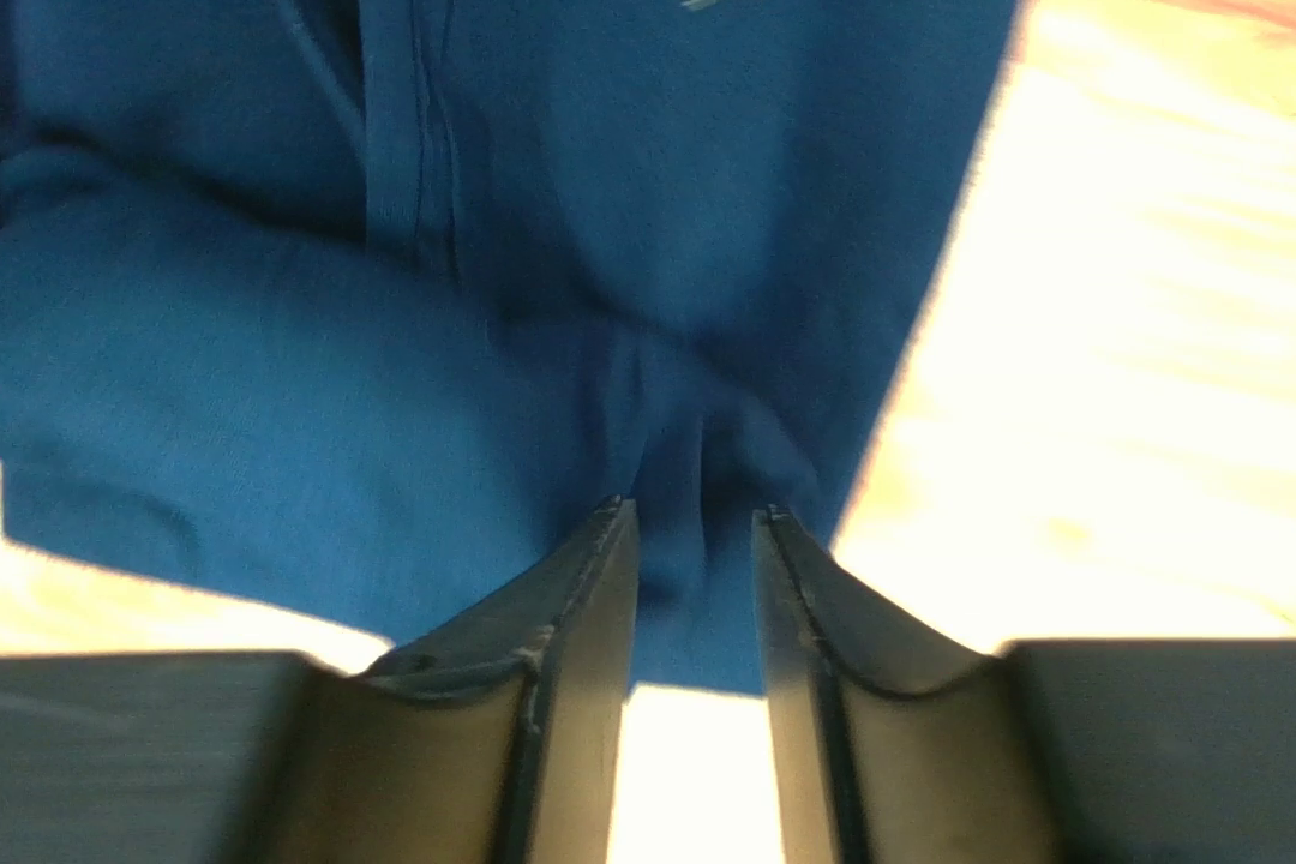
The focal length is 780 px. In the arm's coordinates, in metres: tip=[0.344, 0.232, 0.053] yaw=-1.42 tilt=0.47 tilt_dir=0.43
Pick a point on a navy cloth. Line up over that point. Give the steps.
Navy cloth: at (444, 268)
Where the gripper would land: (697, 492)
Error right in the picture ≈ -0.052 m
Error up in the picture ≈ 0.043 m
Picture right, in the arm's axes = (cos(yaw), sin(yaw)) = (cos(-1.42), sin(-1.42)) = (0.150, -0.989)
Picture up, in the arm's axes = (-sin(yaw), cos(yaw)) = (0.989, 0.150)
Move = error right × picture right + error up × picture up = -0.052 × (0.150, -0.989) + 0.043 × (0.989, 0.150) = (0.035, 0.058) m
New position = tip + move = (0.344, 0.232) + (0.035, 0.058) = (0.379, 0.290) m
Distance to move = √(0.035² + 0.058²) = 0.068 m
Lined up before the move (within 0.02 m)? 0.068 ≥ 0.02, so no
